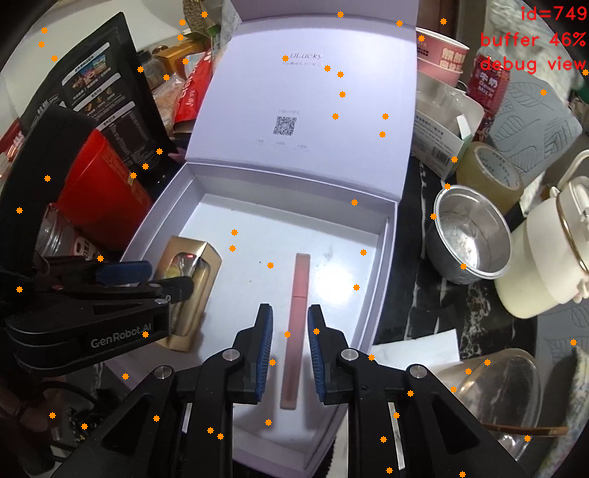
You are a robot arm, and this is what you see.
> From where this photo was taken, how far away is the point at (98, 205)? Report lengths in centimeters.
17.9 centimeters
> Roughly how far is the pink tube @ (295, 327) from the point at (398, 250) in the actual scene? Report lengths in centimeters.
12.5 centimeters
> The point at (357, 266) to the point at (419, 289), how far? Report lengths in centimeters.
6.6 centimeters
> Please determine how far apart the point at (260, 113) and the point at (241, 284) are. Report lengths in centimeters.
16.4 centimeters
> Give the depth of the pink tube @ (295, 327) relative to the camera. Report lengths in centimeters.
18.1 centimeters
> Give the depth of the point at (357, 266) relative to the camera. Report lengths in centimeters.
20.2 centimeters
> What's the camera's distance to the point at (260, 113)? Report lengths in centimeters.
18.6 centimeters
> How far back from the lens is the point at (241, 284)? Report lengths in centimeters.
20.7 centimeters
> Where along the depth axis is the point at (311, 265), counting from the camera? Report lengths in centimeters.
20.8 centimeters
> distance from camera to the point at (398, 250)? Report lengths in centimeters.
20.8 centimeters
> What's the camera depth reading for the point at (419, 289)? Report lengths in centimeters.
18.7 centimeters
